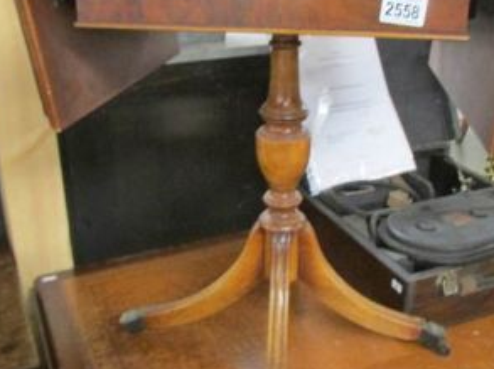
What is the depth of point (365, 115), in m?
1.135
